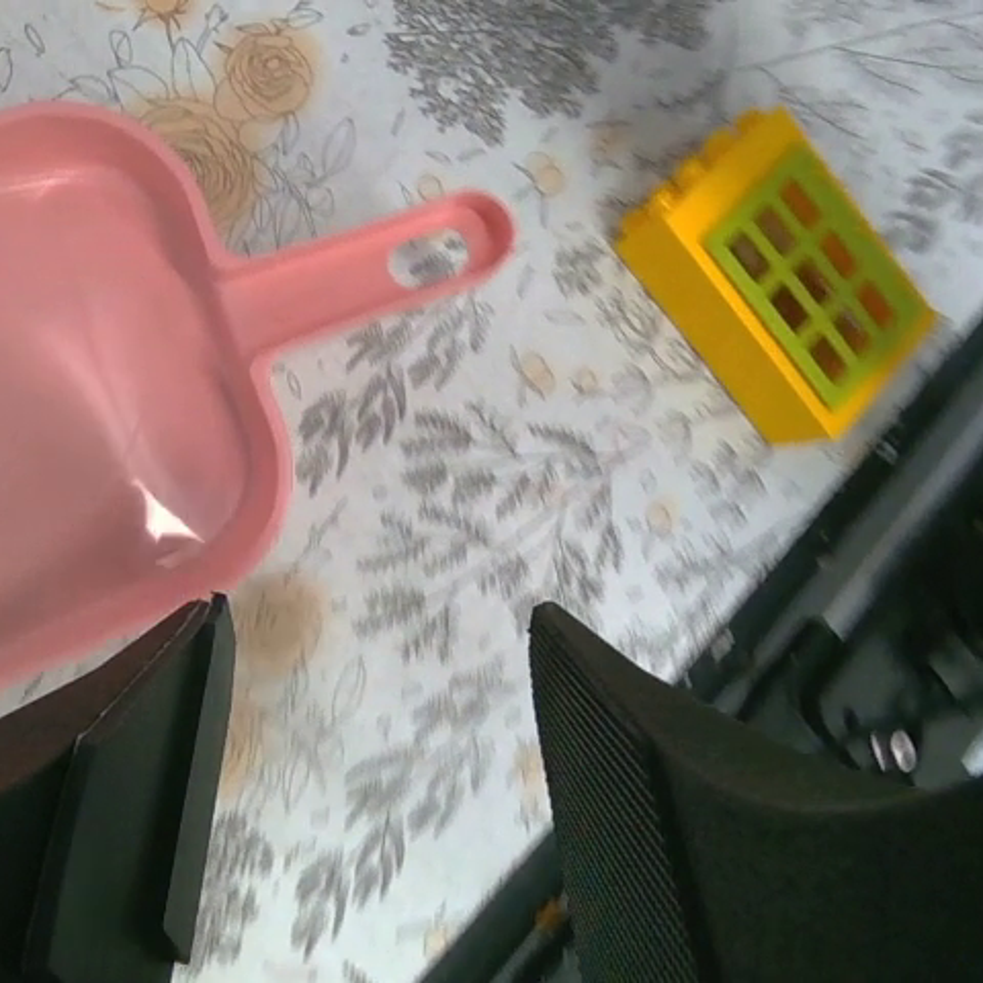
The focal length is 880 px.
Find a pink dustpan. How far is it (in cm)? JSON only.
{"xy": [7, 326], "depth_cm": 25.0}
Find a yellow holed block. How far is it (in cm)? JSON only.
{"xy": [756, 254], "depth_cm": 28.7}
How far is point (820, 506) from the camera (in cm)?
33.3
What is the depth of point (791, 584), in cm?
33.1
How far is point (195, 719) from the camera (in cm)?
12.0
